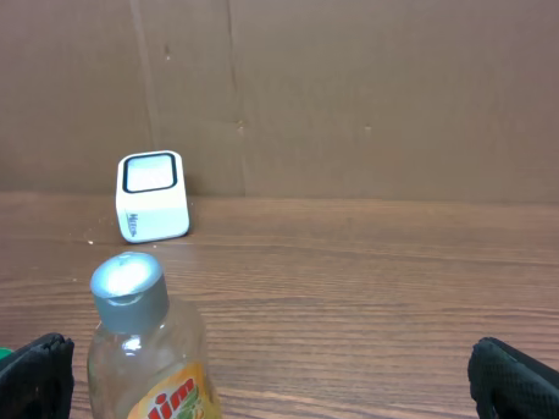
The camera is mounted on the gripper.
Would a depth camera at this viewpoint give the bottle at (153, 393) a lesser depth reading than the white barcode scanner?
Yes

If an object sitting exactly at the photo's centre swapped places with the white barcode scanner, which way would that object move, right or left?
Left

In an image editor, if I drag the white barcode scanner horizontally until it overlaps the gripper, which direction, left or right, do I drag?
Right

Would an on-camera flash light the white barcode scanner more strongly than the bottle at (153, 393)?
No

